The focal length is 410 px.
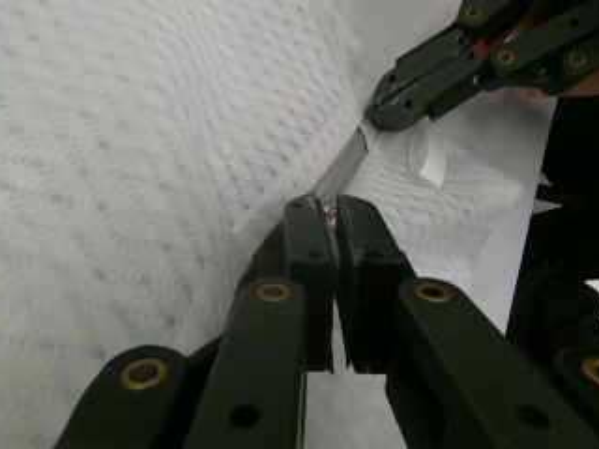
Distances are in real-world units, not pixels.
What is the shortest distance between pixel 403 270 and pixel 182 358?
4.4 centimetres

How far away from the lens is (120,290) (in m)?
0.103

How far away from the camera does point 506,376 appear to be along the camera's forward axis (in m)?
0.055

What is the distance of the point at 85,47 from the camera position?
4.41 inches

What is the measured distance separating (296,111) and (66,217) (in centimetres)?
8.5

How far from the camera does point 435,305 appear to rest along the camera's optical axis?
70mm

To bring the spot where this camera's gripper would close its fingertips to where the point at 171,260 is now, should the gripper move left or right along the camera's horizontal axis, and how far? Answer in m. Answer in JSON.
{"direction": "left", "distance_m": 0.042}

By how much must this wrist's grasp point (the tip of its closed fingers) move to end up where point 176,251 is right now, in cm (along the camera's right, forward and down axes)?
(-4.1, 0.1, 0.6)

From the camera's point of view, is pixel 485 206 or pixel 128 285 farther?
pixel 485 206

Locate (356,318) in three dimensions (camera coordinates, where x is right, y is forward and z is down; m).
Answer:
(0.011, 0.082, 0.019)

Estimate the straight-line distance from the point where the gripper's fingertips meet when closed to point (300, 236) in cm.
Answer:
2.1

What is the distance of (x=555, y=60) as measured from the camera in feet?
0.468

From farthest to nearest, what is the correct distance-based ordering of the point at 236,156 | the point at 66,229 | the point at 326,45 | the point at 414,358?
the point at 326,45 → the point at 236,156 → the point at 66,229 → the point at 414,358

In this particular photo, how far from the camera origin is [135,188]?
111 mm

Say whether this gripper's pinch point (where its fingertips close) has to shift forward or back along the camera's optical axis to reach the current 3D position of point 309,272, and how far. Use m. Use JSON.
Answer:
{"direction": "back", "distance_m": 0.030}

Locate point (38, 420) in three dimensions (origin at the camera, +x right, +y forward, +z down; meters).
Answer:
(-0.058, 0.088, 0.044)

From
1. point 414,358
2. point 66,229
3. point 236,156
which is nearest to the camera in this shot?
point 414,358

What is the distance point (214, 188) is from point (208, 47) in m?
0.049

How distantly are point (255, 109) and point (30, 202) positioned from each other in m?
0.075

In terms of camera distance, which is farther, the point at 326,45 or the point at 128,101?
the point at 326,45

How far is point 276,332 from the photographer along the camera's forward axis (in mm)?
64

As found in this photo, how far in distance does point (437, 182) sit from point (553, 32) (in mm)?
64

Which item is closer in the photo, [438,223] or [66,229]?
[66,229]

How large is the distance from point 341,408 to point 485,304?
9.2 centimetres

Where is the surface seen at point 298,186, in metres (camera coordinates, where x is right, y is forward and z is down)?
(0.000, 0.139, -0.013)

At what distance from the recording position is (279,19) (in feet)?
0.504

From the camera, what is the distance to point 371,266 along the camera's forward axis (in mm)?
80
